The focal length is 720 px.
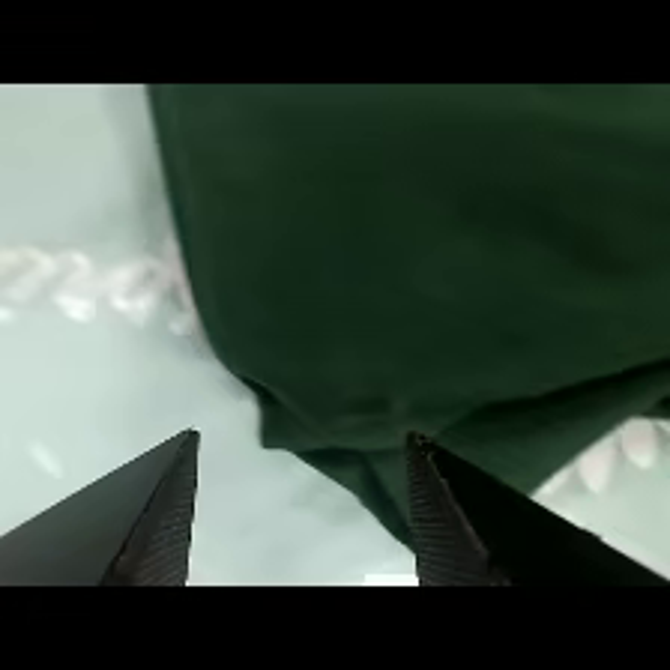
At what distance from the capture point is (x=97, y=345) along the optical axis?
0.206 m

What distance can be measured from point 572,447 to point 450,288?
68mm

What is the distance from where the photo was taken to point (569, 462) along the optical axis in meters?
0.241

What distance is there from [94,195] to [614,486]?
0.652 feet

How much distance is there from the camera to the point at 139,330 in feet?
0.682

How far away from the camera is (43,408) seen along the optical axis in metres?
0.205

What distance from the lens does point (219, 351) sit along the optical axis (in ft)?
0.700

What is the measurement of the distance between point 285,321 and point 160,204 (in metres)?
0.050

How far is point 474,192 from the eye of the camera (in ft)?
0.728

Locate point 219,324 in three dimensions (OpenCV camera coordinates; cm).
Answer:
(-2.7, -0.7, 21.3)

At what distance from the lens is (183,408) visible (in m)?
0.214

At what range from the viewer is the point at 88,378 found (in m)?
0.207

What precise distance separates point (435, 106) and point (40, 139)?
11.4 cm

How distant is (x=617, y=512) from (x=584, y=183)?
11.7 centimetres

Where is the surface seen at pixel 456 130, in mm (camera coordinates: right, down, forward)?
(44, -66, 218)

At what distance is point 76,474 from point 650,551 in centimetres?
20.4

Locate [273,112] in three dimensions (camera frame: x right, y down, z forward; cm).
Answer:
(-1.1, -6.7, 20.7)

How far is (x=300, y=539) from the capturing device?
0.753ft
